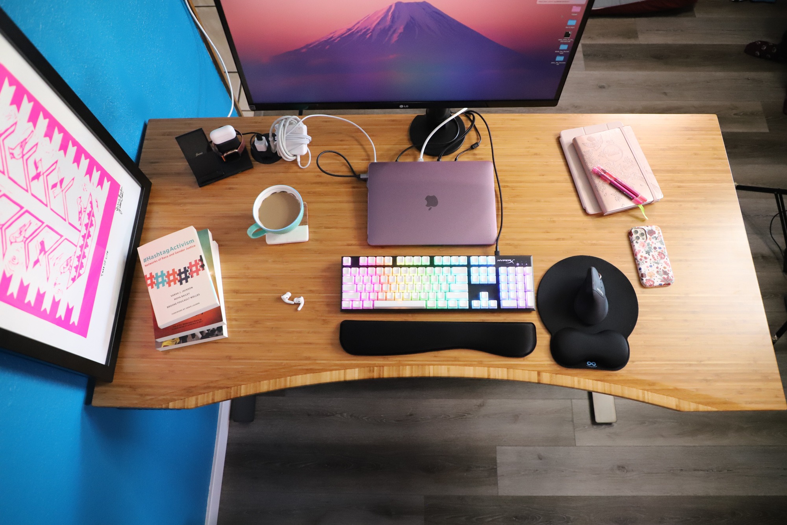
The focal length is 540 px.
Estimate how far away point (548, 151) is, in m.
1.402
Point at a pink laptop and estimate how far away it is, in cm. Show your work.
Pixel: (431, 203)
Edge pixels: (368, 203), (494, 202)
Span in pixels = sqrt((494 - 368)**2 + (203 - 202)**2) = 126 px
Physical span ~ 30.7 cm
Depth = focal length * physical span / span in pixels = 540 * 30.7 / 126 = 131.6 cm
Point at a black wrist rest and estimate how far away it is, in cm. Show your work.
Pixel: (435, 337)
Edge pixels: (339, 337), (534, 337)
Span in pixels = 534 - 339 = 195 px
Physical span ~ 43.9 cm
Depth = focal length * physical span / span in pixels = 540 * 43.9 / 195 = 121.6 cm
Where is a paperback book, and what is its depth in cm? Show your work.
Pixel: (208, 328)
Edge pixels: (188, 345), (218, 246)
Span in pixels = sqrt((218 - 188)**2 + (345 - 246)**2) = 103 px
Physical span ~ 23.6 cm
Depth = focal length * physical span / span in pixels = 540 * 23.6 / 103 = 123.7 cm
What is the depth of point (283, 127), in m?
1.358
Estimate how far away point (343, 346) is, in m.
1.211
